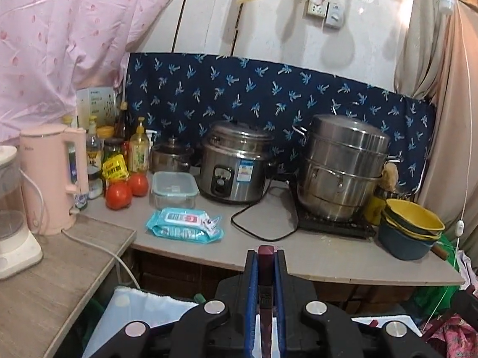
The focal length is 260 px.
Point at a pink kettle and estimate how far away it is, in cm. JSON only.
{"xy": [53, 178], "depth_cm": 43.1}
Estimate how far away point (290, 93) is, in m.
1.015
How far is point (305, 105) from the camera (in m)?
1.034
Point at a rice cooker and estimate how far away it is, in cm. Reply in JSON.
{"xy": [236, 167], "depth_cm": 82.7}
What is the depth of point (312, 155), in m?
0.808
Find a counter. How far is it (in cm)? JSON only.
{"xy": [328, 257], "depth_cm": 70.3}
